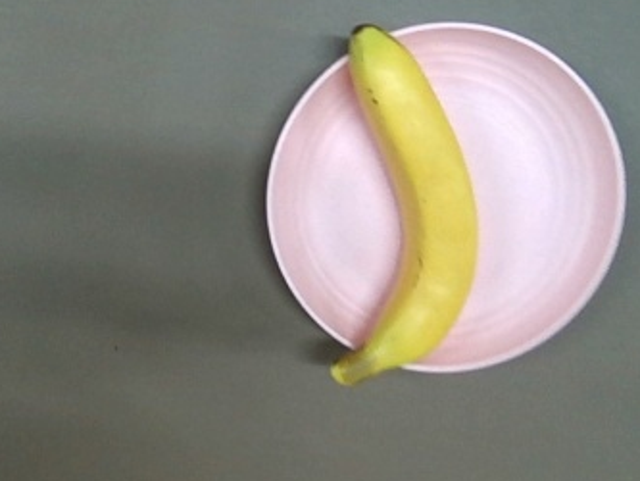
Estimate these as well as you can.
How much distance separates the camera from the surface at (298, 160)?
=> 42.7 centimetres.
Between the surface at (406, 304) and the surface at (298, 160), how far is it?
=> 10.1 centimetres.
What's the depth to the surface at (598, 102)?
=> 40.7 centimetres.
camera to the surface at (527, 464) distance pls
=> 47.3 centimetres.
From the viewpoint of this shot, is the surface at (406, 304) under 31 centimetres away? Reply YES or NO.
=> NO.
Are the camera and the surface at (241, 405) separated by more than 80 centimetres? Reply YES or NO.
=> NO.
